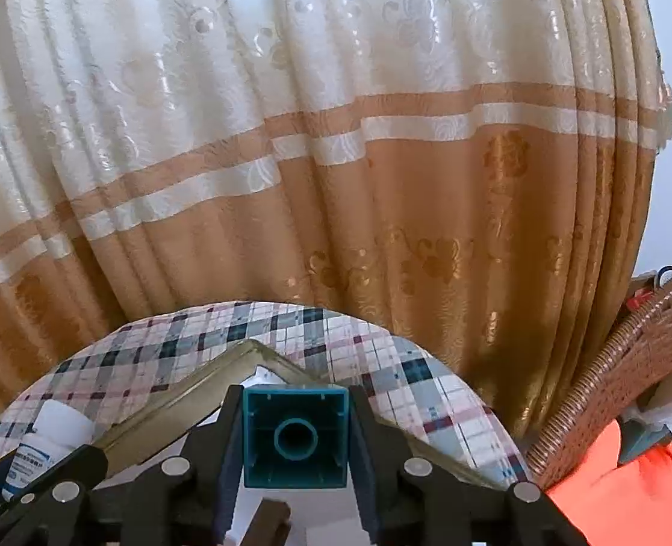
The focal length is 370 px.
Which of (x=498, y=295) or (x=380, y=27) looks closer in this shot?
(x=380, y=27)

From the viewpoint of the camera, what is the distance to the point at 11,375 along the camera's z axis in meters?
0.51

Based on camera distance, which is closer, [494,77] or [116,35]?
[116,35]

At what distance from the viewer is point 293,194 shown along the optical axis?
0.47 m

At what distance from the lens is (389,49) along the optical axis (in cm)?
41.3

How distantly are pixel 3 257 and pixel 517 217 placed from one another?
0.82 meters

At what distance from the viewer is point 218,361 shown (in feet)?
0.94

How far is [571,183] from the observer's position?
44.2 cm

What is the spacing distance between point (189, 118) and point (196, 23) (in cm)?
11.5

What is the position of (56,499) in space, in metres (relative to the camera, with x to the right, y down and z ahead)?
(-0.056, 0.046, 0.049)

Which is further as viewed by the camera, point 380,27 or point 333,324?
point 380,27

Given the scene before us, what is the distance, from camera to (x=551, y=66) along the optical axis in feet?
1.21

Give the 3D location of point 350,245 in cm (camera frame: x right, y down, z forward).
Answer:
(1.9, -3.6, 47.5)

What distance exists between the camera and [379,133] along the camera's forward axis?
0.48m

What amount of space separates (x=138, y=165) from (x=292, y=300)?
25.1 cm

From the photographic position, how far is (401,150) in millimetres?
489

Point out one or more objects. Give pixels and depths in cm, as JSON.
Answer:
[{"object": "teal brick", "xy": [295, 440], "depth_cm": 10.2}]

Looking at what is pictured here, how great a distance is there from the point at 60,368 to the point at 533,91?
0.74m
